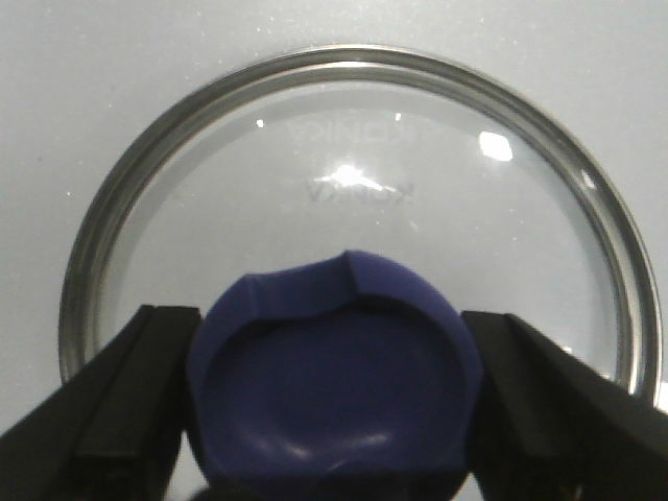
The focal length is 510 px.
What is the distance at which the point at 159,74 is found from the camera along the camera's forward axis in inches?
6.18

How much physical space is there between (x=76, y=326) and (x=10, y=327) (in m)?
0.025

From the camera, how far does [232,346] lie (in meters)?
0.088

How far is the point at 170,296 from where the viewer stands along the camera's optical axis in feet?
0.527

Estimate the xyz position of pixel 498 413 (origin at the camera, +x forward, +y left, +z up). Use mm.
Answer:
(88, -28, -31)

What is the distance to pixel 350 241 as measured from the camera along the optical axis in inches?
6.09

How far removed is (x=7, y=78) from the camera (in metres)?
0.162

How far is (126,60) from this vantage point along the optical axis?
6.24 inches

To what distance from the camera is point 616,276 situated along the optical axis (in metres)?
0.146

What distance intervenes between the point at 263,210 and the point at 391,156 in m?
0.042

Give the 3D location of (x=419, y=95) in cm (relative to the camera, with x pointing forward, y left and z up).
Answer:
(15.1, -2.5, 3.9)

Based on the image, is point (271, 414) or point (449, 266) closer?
point (271, 414)

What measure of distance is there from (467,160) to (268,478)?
103mm

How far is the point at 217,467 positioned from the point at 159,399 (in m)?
0.015

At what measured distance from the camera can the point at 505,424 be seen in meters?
0.085

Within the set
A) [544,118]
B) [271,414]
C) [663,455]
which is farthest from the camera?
[544,118]

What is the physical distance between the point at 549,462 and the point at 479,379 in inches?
0.69

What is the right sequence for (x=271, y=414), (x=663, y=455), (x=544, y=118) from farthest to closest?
(x=544, y=118) → (x=271, y=414) → (x=663, y=455)

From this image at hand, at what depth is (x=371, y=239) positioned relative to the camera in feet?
0.505

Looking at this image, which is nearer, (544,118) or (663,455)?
(663,455)

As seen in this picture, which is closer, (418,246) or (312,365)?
(312,365)

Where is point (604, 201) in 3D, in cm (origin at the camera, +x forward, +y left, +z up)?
(14.4, -7.5, 0.8)

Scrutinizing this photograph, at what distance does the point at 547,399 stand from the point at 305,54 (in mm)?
110
